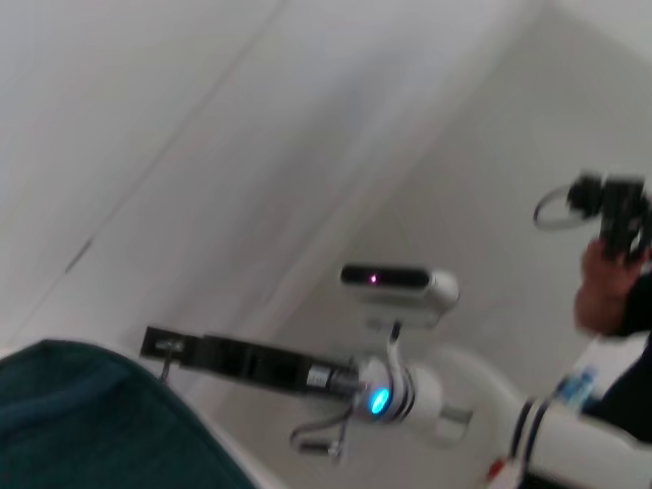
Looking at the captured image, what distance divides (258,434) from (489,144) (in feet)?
3.392

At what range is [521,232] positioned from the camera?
1.720 m

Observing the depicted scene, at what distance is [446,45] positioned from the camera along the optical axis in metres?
1.225

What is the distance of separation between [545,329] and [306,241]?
2.596 feet

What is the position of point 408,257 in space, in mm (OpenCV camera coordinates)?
(247, 26, 1732)

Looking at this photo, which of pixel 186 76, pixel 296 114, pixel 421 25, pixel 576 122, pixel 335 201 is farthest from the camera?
pixel 576 122

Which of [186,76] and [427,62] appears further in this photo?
[427,62]

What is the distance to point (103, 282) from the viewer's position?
747mm

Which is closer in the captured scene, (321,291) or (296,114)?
(296,114)

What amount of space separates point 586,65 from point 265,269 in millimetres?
1081

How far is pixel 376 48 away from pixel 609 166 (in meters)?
1.031

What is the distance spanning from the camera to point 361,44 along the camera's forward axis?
0.889 m

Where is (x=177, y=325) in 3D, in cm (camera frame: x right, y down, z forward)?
(-24.2, 13.3, 106.3)

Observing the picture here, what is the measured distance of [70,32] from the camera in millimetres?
454

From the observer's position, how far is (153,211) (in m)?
0.726

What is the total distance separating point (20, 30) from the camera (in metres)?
0.418

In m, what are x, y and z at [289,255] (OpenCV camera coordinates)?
(-0.064, 0.016, 1.333)

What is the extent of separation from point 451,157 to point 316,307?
56.4 centimetres

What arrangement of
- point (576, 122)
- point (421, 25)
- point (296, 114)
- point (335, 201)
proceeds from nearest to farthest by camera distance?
point (296, 114) < point (421, 25) < point (335, 201) < point (576, 122)

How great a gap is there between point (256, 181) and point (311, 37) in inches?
9.44

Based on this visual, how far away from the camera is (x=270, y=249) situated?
1.192 m

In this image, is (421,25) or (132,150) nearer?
(132,150)

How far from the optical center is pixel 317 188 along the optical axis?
1.172m
